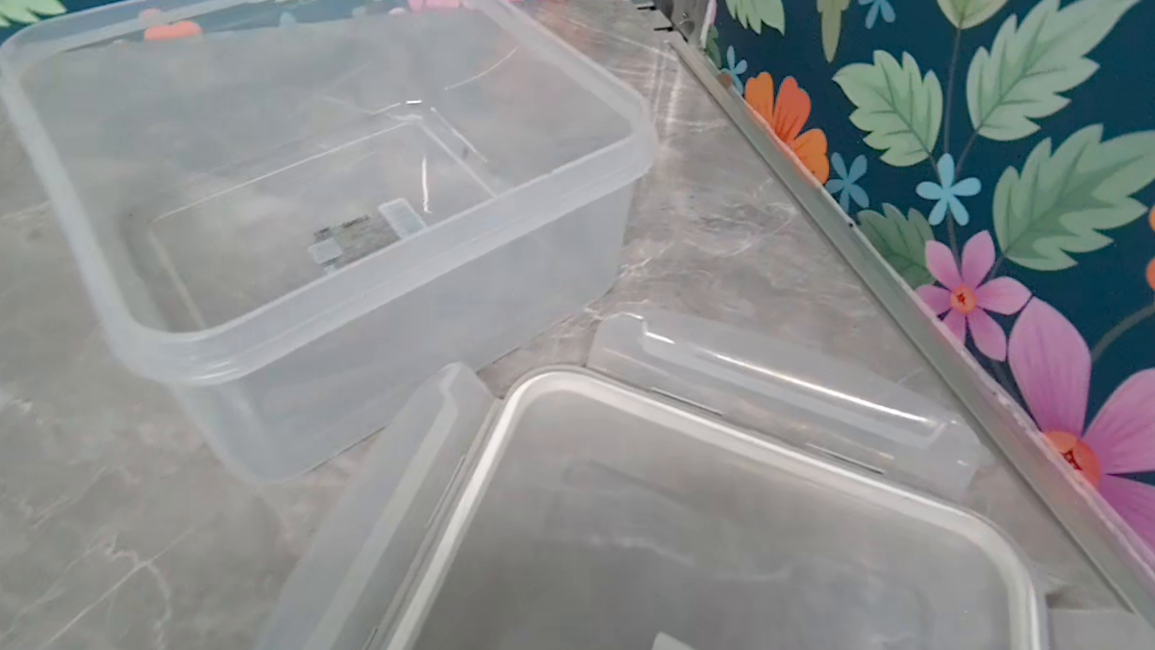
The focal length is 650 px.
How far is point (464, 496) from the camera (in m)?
0.209
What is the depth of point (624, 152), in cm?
21.0
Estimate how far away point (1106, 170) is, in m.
0.257
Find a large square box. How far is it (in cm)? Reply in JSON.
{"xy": [335, 212], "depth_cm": 28.9}
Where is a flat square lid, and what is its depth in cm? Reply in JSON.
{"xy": [674, 612], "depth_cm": 19.0}
